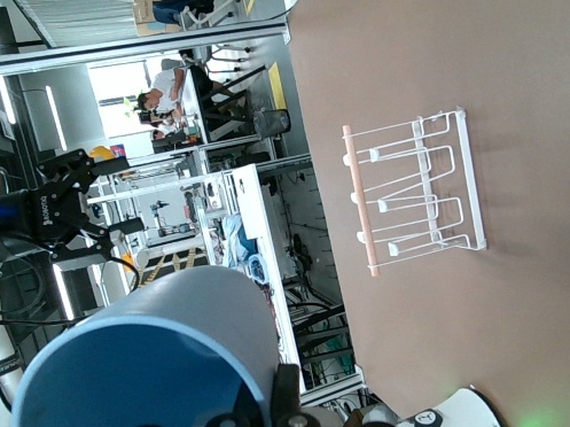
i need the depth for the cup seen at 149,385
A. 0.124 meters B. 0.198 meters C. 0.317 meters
B
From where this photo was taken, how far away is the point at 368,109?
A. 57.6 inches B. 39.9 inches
B
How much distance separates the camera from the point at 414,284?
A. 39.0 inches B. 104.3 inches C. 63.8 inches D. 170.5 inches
A
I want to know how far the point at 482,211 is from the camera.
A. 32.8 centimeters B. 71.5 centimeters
B
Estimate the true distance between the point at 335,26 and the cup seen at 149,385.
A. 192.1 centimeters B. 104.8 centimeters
B
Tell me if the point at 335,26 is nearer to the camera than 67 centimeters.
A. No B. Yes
A
